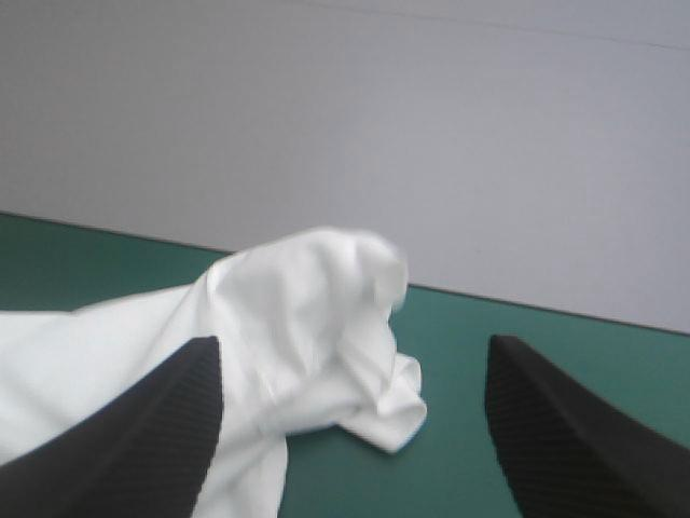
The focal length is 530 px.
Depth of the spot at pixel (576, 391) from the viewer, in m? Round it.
It's 0.09 metres away.
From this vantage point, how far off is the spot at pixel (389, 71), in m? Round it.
Somewhere near 0.46 metres.
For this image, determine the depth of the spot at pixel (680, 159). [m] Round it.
0.40 metres.
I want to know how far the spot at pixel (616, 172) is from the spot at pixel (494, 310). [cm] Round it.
The distance is about 16 centimetres.
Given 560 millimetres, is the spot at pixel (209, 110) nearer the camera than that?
yes
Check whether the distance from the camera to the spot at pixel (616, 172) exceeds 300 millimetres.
yes
